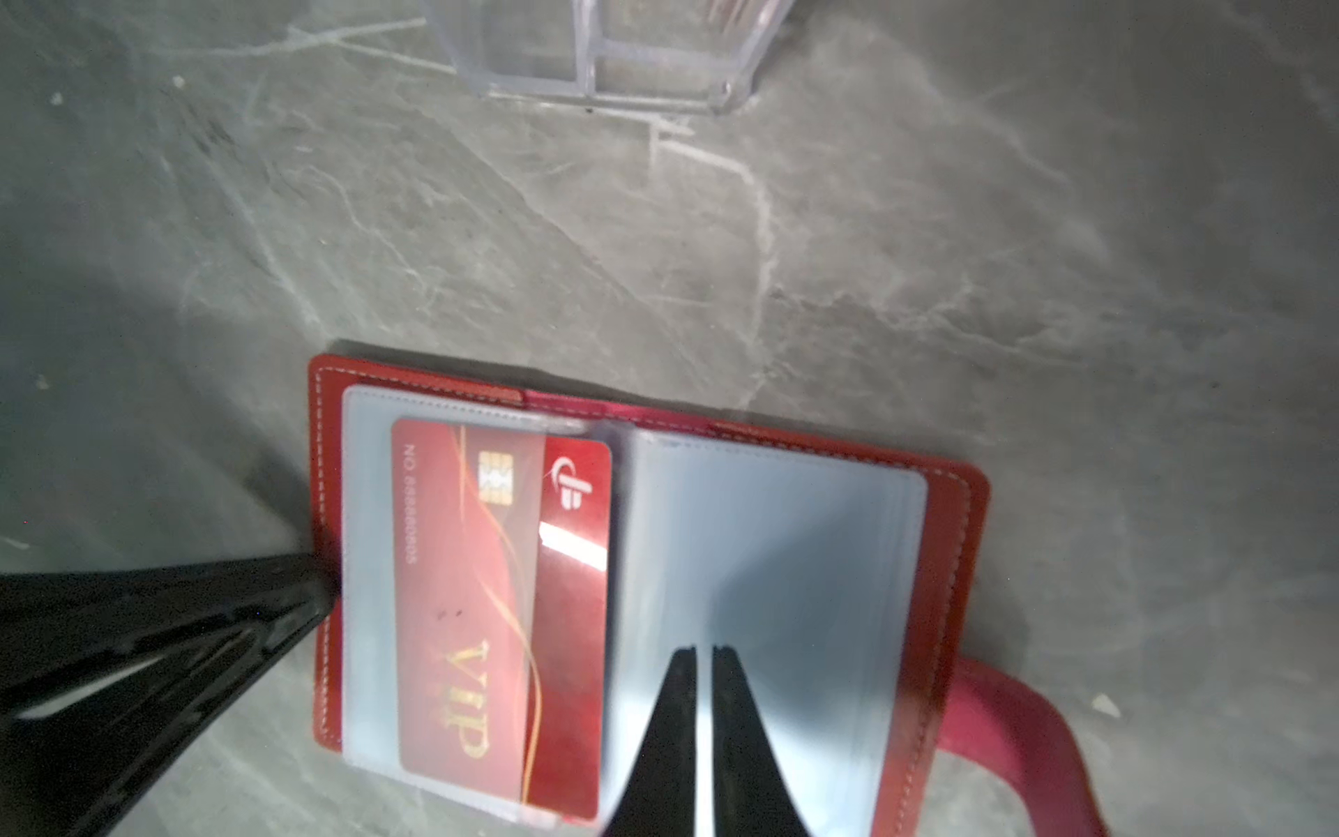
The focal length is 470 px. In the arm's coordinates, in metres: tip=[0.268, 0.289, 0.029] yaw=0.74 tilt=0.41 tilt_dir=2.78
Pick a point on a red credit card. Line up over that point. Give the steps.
Red credit card: pixel (492, 593)
Spot straight below the gripper: (703, 637)
Offset right in the picture ≈ -0.051 m
Offset up in the picture ≈ 0.007 m
Picture right, in the arm's axes = (cos(yaw), sin(yaw)) = (cos(0.74), sin(0.74)) = (0.738, 0.674)
Picture up, in the arm's axes = (-sin(yaw), cos(yaw)) = (-0.674, 0.738)
Move = offset right * picture right + offset up * picture up = -0.051 * (0.738, 0.674) + 0.007 * (-0.674, 0.738) = (-0.042, -0.029) m
Goal = tip + move = (0.268, 0.289) + (-0.042, -0.029) = (0.226, 0.260) m
Distance to move = sqrt((-0.042)^2 + (-0.029)^2) = 0.051 m
Lined up before the move (within 0.02 m)? 0.051 >= 0.02, so no
